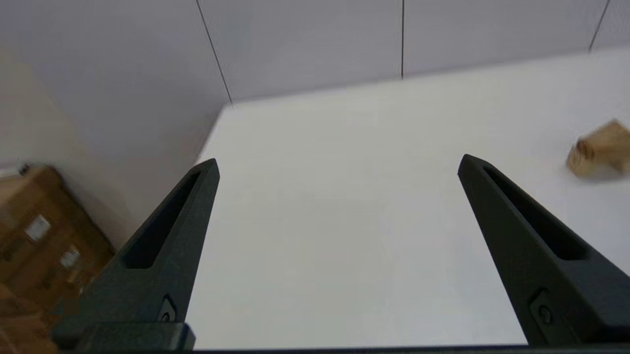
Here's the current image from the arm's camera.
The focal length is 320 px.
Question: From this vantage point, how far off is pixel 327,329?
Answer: ~11.9 inches

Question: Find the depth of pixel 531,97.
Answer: ~22.9 inches

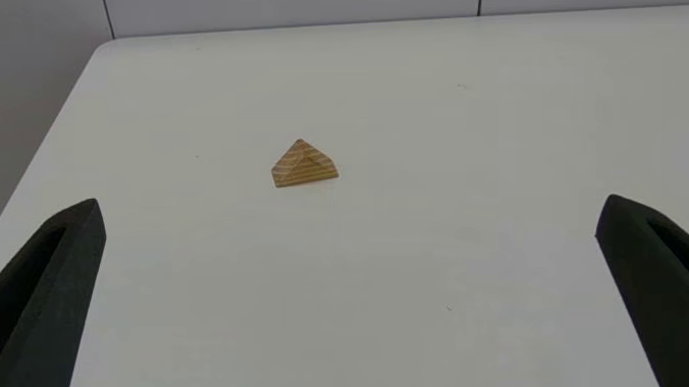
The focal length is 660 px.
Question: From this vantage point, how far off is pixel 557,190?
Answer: ~19.2 inches

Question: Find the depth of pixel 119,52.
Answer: ~27.2 inches

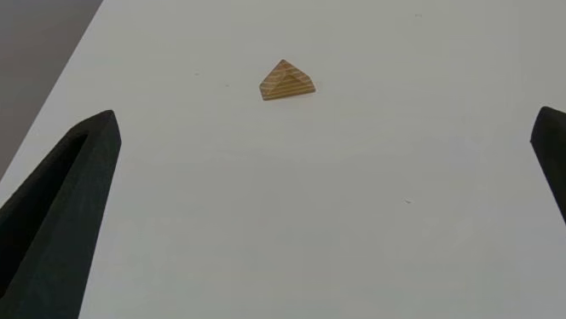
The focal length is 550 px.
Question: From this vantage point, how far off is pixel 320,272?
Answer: ~13.9 inches

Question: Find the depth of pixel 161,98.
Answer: ~19.9 inches

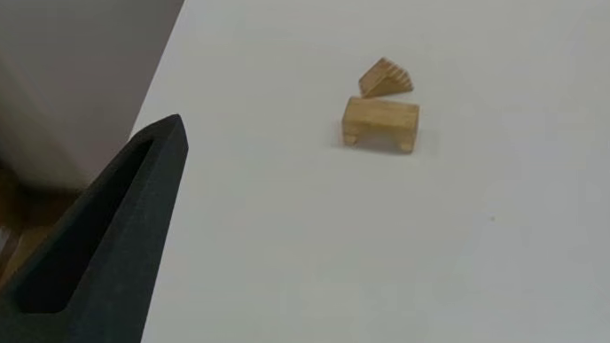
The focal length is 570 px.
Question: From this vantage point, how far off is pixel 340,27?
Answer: ~23.1 inches

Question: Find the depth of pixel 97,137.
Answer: ~44.4 inches

